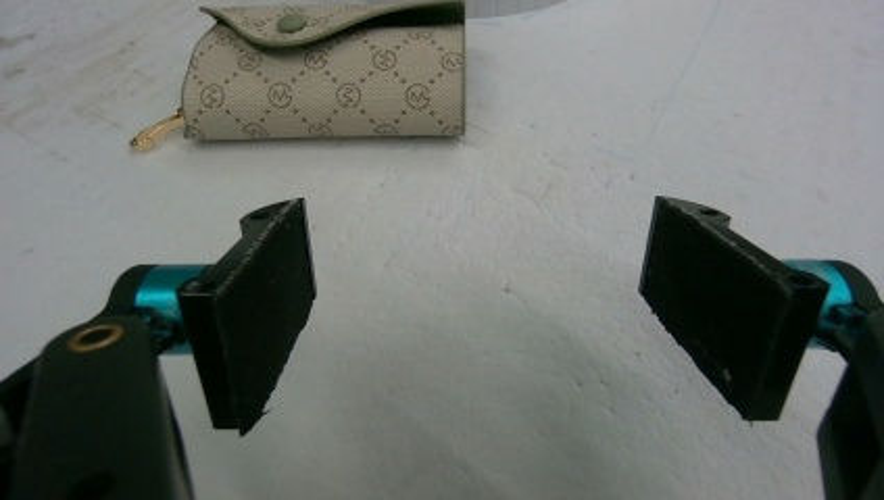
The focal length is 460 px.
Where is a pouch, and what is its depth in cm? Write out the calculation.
Position in the image: (330, 73)
Edge pixels: (185, 78), (464, 65)
Size in pixels = sqrt((464 - 185)^2 + (78 - 65)^2) = 279 px
Actual size: about 9.9 cm
Depth = focal length * actual size / size in pixels = 460 * 9.9 / 279 = 16.3 cm
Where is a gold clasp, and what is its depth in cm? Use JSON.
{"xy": [157, 130], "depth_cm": 17.2}
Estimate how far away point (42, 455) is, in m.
0.046
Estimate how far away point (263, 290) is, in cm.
8.2
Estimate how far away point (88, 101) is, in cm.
19.2
